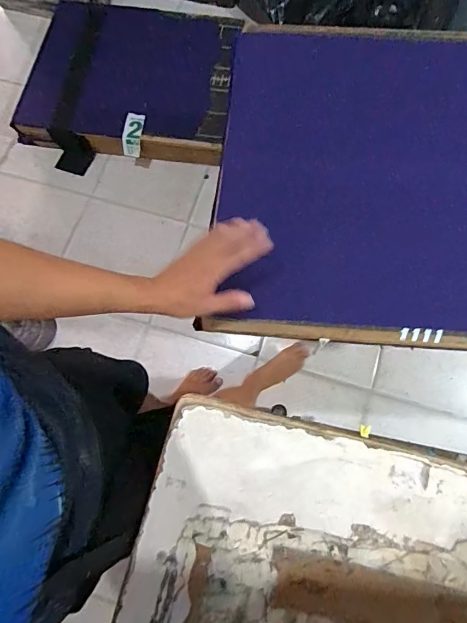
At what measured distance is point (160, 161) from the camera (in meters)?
1.57

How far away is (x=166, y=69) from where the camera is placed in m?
1.54

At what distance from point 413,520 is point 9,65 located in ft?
7.15

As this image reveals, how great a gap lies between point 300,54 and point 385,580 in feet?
2.88

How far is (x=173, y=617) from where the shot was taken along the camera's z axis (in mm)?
586

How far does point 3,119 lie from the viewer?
1.73 metres

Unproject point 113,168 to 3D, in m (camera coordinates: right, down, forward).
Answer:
(-0.464, -0.590, 1.611)

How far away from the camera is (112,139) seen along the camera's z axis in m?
1.52

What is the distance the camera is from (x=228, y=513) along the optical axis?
58.8 centimetres

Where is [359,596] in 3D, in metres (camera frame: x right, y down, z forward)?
(0.174, 0.370, 0.541)

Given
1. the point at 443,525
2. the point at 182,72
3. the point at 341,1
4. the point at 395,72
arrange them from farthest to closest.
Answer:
1. the point at 182,72
2. the point at 341,1
3. the point at 395,72
4. the point at 443,525

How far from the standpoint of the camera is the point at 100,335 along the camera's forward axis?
1510 millimetres

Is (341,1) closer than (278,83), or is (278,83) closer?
(278,83)

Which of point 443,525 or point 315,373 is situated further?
point 315,373

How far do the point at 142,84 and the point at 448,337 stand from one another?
5.016 ft

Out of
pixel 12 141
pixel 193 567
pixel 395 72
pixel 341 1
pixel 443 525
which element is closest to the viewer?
pixel 443 525

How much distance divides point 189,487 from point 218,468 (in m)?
0.05

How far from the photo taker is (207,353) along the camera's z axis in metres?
1.45

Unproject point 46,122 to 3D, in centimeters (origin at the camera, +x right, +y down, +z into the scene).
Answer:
(-69.3, -73.4, 154.6)

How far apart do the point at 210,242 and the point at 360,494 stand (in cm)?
41.3

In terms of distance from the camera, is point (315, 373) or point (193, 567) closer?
point (193, 567)

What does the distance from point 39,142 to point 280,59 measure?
130.6 cm

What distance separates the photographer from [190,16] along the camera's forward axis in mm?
1586
